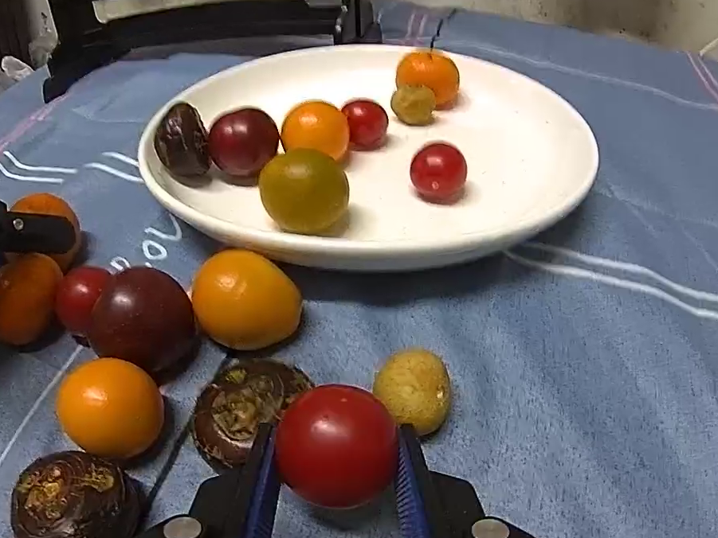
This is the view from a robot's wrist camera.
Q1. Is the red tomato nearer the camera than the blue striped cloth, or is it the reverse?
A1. The red tomato

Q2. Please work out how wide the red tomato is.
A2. About 2.9 centimeters

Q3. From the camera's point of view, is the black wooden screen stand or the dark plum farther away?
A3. The black wooden screen stand

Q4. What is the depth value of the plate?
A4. About 17.2 centimeters

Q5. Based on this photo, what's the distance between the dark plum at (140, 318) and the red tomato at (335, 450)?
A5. About 9.3 centimeters

